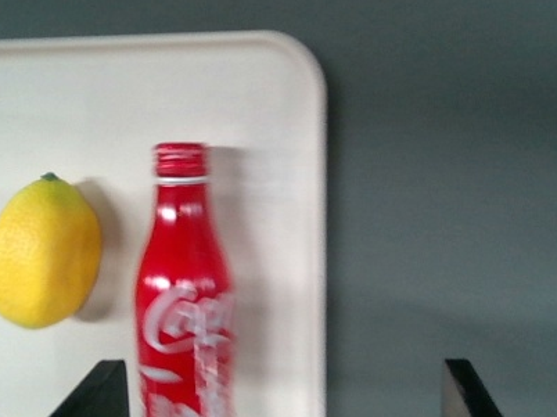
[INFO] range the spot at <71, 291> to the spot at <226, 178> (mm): 107
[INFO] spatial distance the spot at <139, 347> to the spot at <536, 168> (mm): 231
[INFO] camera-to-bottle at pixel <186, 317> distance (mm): 256
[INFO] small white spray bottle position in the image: Not in the image
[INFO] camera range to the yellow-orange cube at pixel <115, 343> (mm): Not in view
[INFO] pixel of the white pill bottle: No white pill bottle in view
